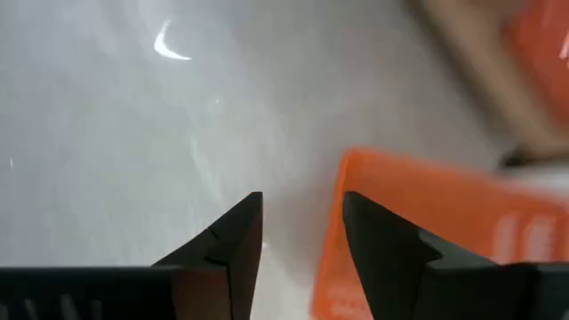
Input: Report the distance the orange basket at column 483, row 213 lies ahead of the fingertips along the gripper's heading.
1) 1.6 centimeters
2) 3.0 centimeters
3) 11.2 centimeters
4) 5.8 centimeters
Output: 3)
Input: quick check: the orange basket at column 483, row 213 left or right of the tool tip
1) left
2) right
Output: 2)
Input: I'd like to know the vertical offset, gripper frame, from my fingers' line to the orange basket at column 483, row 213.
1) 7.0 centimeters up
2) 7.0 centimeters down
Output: 2)
